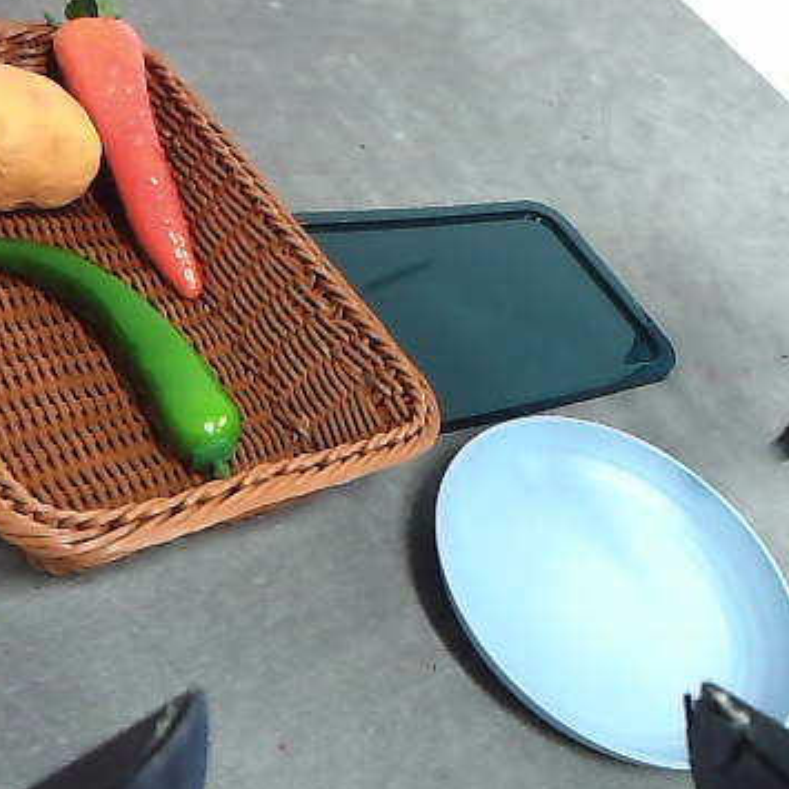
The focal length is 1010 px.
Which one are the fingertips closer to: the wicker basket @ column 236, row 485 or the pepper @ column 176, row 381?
wicker basket

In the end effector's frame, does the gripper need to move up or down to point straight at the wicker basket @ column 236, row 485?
down

